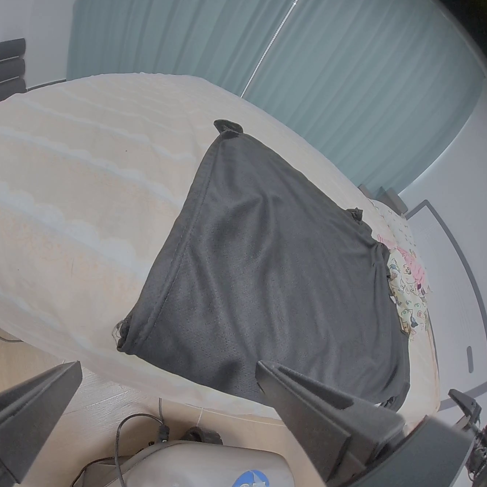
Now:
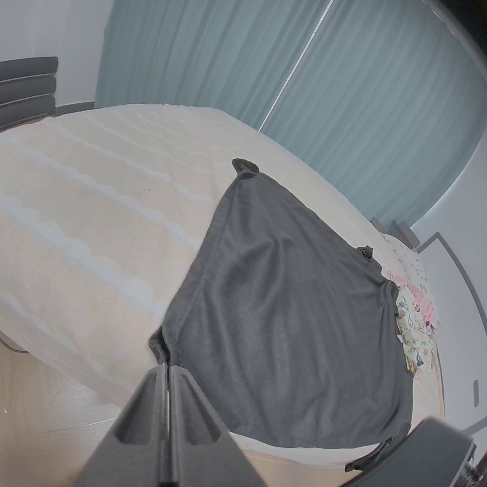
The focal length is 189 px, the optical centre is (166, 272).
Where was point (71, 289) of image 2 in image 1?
[45, 257]
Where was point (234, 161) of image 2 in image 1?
[217, 123]
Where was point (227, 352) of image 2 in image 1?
[221, 311]
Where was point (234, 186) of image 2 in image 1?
[217, 144]
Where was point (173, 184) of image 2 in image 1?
[151, 144]
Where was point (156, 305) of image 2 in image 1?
[139, 265]
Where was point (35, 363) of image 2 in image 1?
[30, 350]
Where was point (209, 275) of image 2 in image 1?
[195, 230]
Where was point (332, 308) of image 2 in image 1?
[326, 265]
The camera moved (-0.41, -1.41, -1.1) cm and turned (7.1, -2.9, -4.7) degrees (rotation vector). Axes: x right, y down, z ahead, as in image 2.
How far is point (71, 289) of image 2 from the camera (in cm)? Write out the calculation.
Same point in image 1: (45, 257)
Lens distortion: too large to triangulate
Depth ≈ 12.6 cm
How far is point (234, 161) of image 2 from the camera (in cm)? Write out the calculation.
Same point in image 1: (217, 123)
Lens distortion: too large to triangulate
Depth ≈ 32.2 cm
